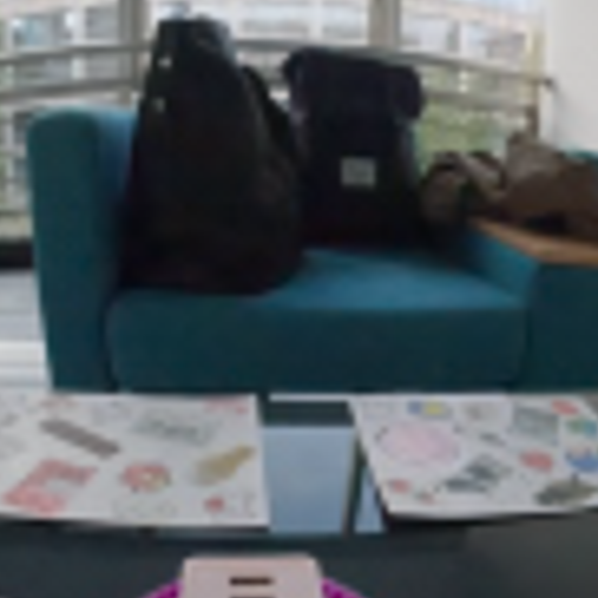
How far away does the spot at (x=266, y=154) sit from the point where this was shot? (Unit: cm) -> Roughly 77.0cm.
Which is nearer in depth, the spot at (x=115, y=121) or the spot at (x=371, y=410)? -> The spot at (x=371, y=410).
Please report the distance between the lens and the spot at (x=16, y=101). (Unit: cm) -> Roughly 246.4cm.
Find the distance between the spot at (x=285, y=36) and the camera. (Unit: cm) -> Roughly 258.1cm.
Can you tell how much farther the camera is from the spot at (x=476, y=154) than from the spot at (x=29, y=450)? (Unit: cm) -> Roughly 68.2cm.
